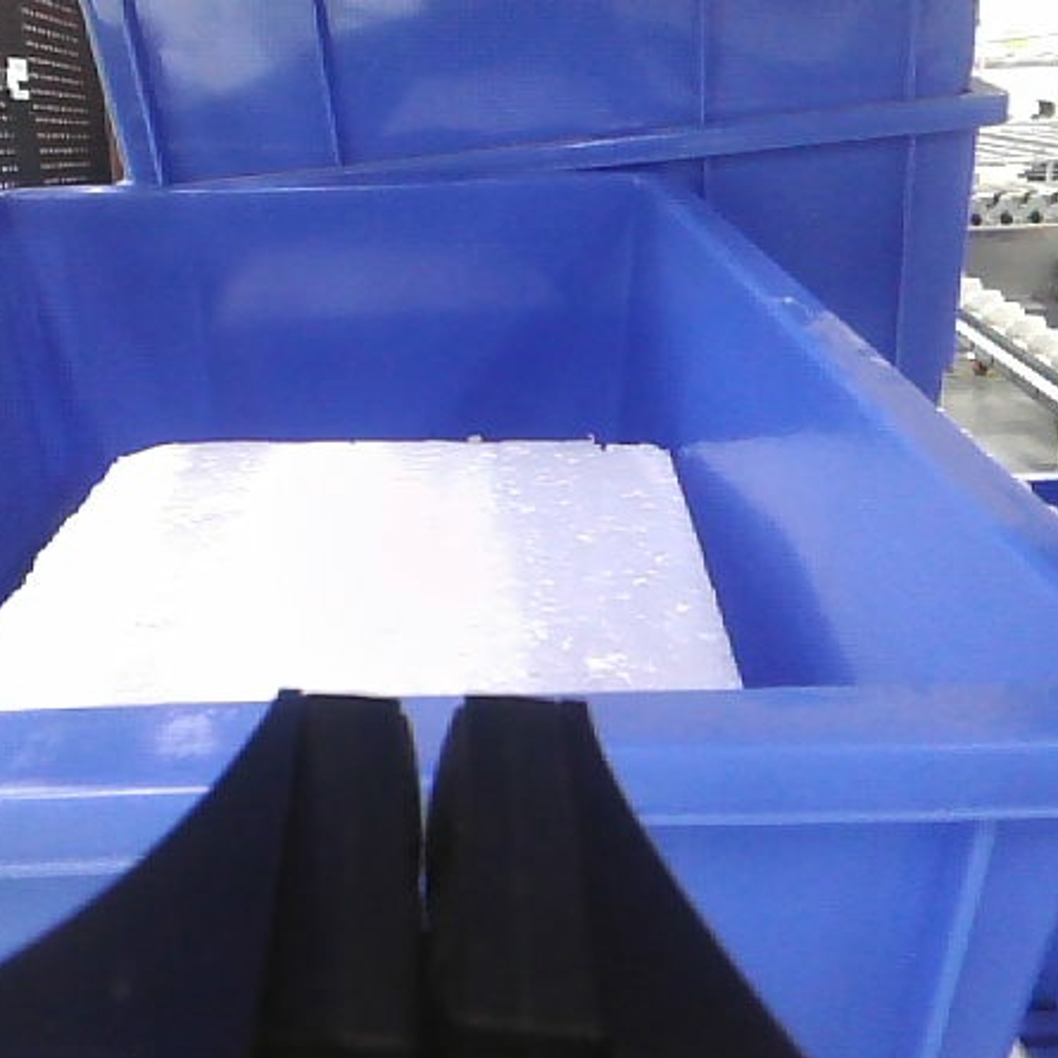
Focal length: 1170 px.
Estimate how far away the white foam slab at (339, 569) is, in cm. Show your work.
Actual size: about 24.7 cm
Endpoints: (30, 578), (703, 559)
Apparent size = sqrt((703 - 30)^2 + (578 - 559)^2) = 673 px
Depth = focal length * actual size / apparent size = 1170 * 24.7 / 673 = 42.9 cm
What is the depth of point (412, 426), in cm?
64.2
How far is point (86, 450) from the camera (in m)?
0.66
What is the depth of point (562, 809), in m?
0.10
